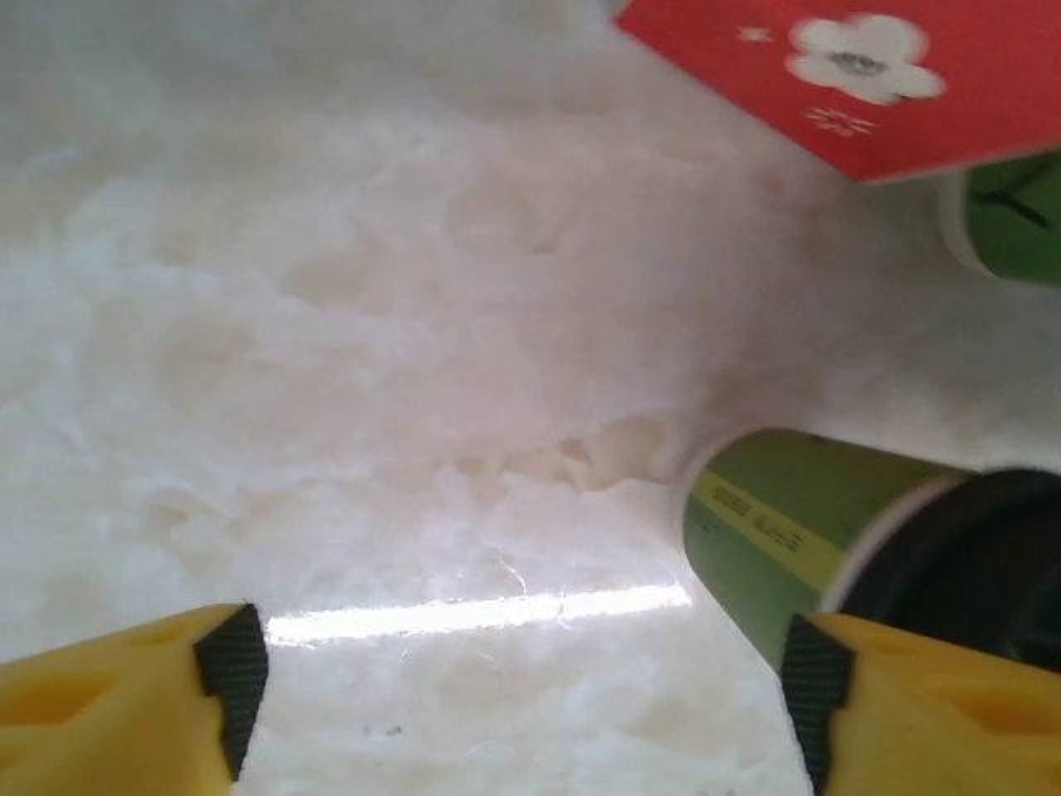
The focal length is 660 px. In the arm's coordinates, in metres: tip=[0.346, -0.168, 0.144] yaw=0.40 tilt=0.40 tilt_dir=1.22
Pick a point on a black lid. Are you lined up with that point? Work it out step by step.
Black lid: at (967, 576)
Going straight down, the gripper lands at: (416, 443)
Gap right in the picture ≈ 0.094 m
Gap up in the picture ≈ -0.005 m
Picture right, in the arm's axes = (cos(yaw), sin(yaw)) = (cos(0.40), sin(0.40)) = (0.921, 0.389)
Picture up, in the arm's axes = (-sin(yaw), cos(yaw)) = (-0.389, 0.921)
Move = gap right × picture right + gap up × picture up = 0.094 × (0.921, 0.389) + (-0.005) × (-0.389, 0.921) = (0.089, 0.032) m
Target = tip + move = (0.346, -0.168) + (0.089, 0.032) = (0.435, -0.136) m
Distance to move = √(0.089² + 0.032²) = 0.095 m
Lined up (within 0.02 m)? 0.095 ≥ 0.02, so no
